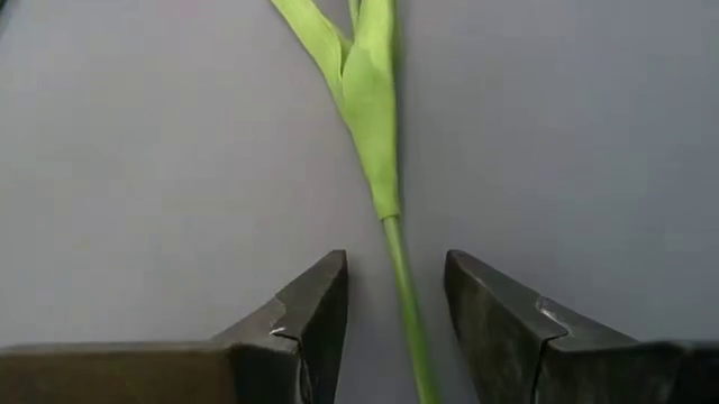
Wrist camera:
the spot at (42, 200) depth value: 120 mm
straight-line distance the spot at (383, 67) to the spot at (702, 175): 107 mm
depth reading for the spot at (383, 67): 113 mm
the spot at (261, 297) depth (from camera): 108 mm
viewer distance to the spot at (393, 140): 113 mm
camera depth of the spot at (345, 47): 127 mm
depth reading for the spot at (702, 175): 115 mm
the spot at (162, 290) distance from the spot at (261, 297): 31 mm
